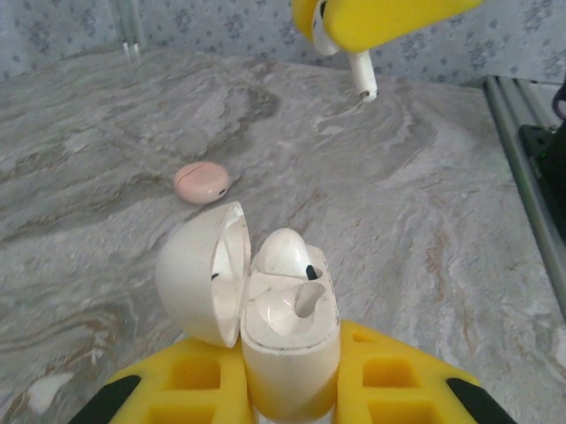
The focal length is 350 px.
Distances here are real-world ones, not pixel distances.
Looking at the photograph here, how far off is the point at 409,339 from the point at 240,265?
174mm

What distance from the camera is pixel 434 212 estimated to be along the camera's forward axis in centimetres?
31.5

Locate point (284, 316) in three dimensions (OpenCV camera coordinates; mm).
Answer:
(-1, 22, 72)

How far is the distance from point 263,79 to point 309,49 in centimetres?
17.7

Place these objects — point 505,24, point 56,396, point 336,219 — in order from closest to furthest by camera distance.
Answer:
point 56,396, point 336,219, point 505,24

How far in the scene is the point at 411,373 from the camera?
6.5 centimetres

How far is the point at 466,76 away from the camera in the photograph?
2.030 ft

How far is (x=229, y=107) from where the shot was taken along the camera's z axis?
0.469m

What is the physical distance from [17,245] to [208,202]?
0.150 m

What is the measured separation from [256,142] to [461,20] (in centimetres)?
43.7

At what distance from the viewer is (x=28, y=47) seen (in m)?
0.569

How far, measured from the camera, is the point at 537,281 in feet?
0.842

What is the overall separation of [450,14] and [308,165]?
0.906 ft

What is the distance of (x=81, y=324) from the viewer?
0.716 ft

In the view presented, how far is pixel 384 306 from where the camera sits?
9.31 inches

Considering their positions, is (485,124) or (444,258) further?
(485,124)

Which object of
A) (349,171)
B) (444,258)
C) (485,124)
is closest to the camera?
(444,258)

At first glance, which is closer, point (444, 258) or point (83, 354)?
point (83, 354)

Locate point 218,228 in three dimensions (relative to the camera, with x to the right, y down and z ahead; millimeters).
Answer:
(-15, 3, 75)

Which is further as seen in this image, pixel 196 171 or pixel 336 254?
pixel 196 171

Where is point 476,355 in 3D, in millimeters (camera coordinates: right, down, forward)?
(116, 88, 211)

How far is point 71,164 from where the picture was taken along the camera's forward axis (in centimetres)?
35.4

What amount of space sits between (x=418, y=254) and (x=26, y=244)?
12.14 inches
